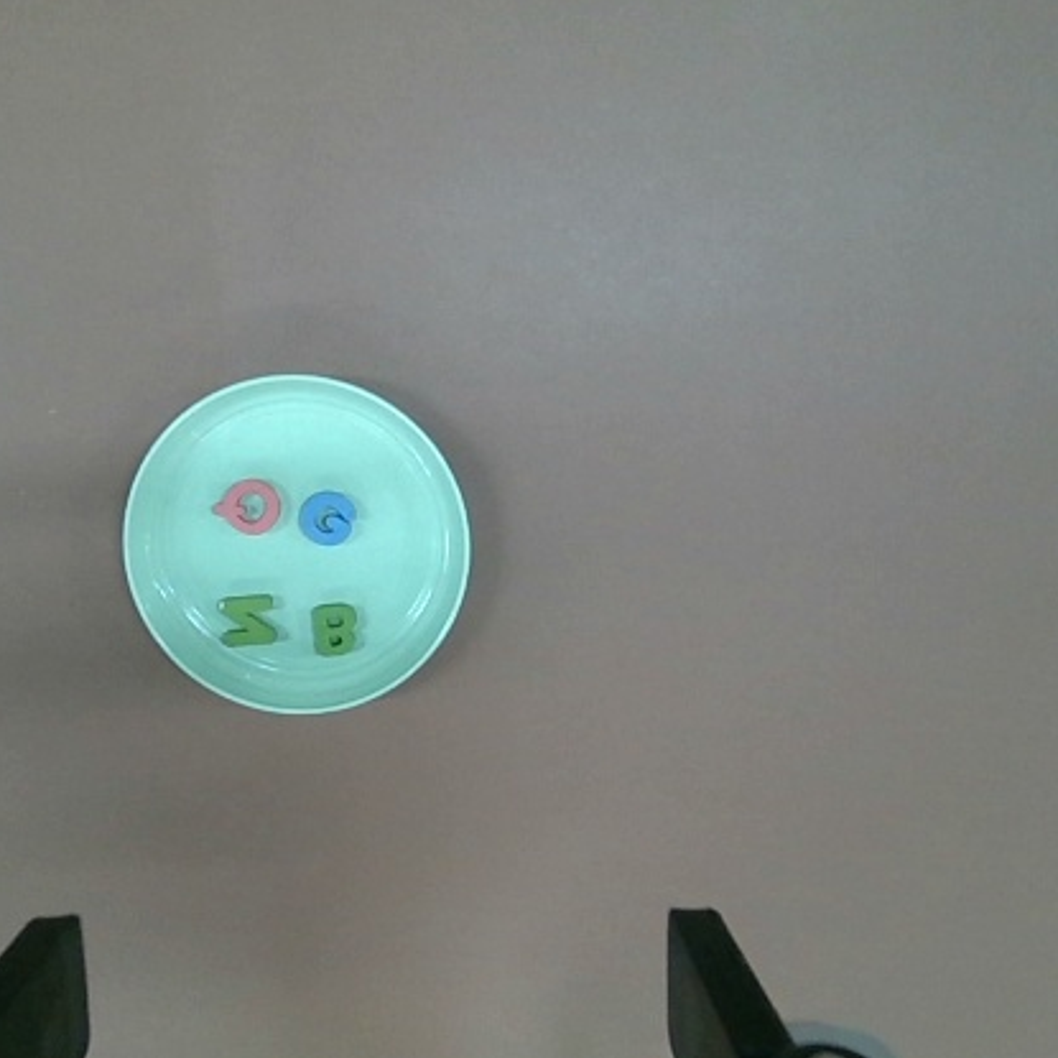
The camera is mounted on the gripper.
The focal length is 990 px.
- How wide is the green plate, so I know how far to open the claw (m)? Round it. Reply in plain English.
- I'd estimate 0.20 m.
